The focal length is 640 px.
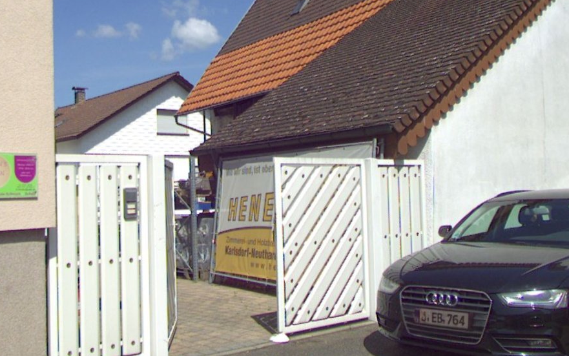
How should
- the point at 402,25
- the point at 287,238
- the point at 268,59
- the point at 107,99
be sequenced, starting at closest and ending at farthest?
the point at 287,238, the point at 402,25, the point at 268,59, the point at 107,99

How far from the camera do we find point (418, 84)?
27.6ft

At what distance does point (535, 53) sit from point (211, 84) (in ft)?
41.7

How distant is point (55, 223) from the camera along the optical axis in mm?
4854

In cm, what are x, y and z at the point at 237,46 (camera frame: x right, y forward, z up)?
(-161, 2179, 429)

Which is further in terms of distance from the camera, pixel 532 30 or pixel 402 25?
pixel 402 25

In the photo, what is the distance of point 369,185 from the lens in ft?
24.5

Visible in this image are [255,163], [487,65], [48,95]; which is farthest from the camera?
[255,163]

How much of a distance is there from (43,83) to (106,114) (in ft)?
83.2

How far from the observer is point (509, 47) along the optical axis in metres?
9.54

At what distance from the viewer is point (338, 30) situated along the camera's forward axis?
1695 centimetres

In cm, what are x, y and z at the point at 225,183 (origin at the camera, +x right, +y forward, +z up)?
(-98, 1032, -9)

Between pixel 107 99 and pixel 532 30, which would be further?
pixel 107 99

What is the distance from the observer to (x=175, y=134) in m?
32.2

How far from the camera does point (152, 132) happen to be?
103 ft

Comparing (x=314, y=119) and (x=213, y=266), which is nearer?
(x=314, y=119)

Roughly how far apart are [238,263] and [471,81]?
4.07 m

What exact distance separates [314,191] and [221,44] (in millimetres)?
17197

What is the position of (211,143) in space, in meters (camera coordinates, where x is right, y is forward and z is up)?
(-1.26, 10.81, 0.56)

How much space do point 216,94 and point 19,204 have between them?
1580cm

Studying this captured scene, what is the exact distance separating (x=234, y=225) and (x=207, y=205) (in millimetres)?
1019

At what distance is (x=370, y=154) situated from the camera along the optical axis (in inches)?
308

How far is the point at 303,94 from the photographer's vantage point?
10.9m
